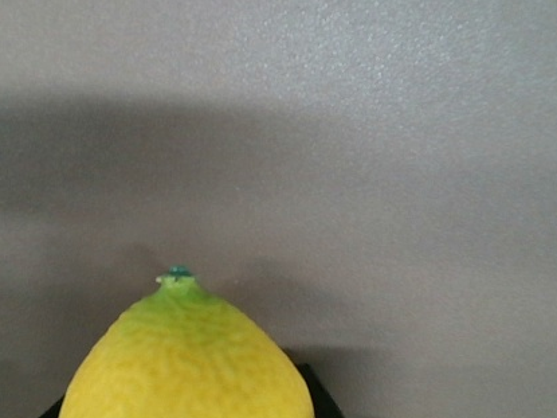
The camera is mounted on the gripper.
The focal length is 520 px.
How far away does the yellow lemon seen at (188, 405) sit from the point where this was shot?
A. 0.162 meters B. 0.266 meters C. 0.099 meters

C. 0.099 meters

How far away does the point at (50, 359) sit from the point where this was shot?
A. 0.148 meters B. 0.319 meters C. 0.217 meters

A. 0.148 meters

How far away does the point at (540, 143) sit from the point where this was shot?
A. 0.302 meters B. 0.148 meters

B. 0.148 meters

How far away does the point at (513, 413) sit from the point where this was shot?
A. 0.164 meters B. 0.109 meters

A. 0.164 meters

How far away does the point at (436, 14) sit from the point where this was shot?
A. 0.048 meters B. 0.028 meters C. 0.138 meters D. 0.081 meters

C. 0.138 meters

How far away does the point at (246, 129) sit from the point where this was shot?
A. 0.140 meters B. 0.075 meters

A. 0.140 meters

